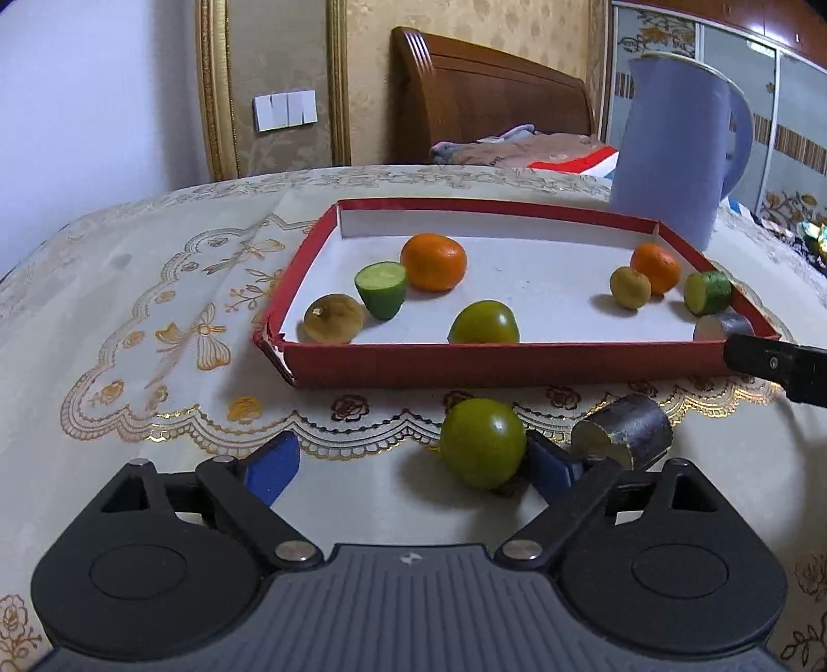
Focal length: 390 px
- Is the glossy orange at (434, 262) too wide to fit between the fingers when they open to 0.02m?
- yes
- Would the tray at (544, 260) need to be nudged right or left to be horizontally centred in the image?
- left
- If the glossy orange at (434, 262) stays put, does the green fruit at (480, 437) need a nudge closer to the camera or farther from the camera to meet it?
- farther
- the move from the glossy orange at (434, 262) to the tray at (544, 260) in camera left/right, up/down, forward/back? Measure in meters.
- right 0.094m, then up 0.017m, then forward 0.057m
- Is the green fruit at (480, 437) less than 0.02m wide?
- no
